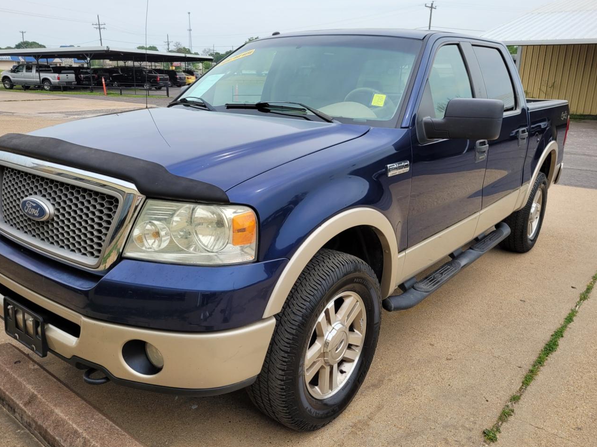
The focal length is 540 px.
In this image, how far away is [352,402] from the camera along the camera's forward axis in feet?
9.11

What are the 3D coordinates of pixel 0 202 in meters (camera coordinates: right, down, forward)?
(-1.42, -0.10, 2.55)

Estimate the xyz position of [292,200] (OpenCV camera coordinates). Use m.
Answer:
(-0.02, -0.09, 2.12)

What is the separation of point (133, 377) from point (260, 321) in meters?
0.53

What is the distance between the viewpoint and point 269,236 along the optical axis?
2023 millimetres

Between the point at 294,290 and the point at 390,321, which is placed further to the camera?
the point at 390,321

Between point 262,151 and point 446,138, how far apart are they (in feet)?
3.83

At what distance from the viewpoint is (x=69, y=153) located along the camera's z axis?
7.08 ft

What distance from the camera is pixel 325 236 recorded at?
89.2 inches

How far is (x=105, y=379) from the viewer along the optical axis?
2.14 meters

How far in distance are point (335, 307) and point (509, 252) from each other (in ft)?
10.8

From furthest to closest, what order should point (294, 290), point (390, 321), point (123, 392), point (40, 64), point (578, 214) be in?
1. point (40, 64)
2. point (578, 214)
3. point (390, 321)
4. point (123, 392)
5. point (294, 290)

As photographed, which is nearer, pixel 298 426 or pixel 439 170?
pixel 298 426

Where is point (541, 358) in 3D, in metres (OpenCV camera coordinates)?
(1.43, 0.80, 3.23)

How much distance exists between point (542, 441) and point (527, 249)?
9.79 ft

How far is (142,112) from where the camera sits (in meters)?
3.25

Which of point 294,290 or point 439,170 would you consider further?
point 439,170

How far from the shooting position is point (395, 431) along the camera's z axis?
8.35 feet

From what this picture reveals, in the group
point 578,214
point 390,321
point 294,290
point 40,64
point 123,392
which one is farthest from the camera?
point 40,64

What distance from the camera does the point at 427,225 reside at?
3151mm

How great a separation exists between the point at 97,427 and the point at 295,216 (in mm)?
1227

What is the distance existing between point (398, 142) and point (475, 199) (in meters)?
1.18

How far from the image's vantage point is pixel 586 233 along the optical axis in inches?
234
